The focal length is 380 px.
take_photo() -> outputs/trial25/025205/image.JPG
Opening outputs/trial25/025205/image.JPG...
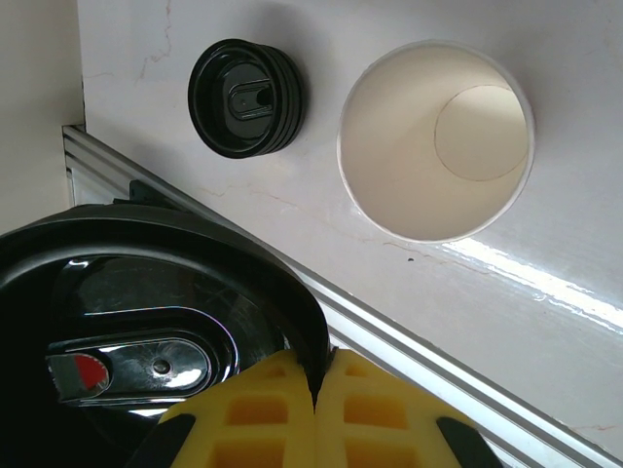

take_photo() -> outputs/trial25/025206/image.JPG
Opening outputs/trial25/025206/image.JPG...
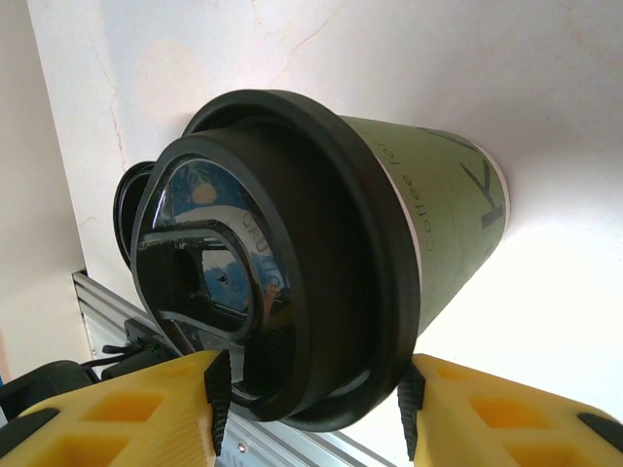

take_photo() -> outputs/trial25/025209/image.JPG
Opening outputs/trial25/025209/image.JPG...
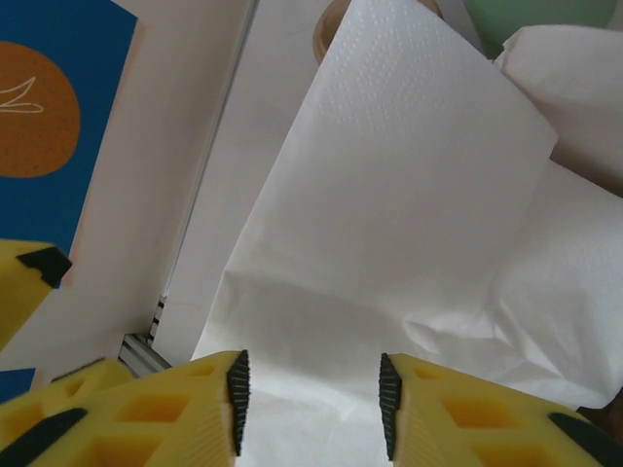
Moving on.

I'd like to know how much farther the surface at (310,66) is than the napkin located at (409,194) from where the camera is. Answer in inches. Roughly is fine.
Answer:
15 inches
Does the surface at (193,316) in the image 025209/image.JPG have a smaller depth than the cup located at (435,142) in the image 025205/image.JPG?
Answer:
no
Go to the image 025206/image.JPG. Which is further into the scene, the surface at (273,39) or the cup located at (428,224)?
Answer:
the surface at (273,39)
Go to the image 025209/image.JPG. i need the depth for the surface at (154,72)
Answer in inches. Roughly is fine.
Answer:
23 inches
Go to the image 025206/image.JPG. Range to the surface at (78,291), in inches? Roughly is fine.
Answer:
25 inches
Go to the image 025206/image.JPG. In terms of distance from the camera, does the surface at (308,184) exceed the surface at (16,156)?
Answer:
no
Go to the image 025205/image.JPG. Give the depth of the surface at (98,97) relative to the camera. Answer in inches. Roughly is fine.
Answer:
21 inches
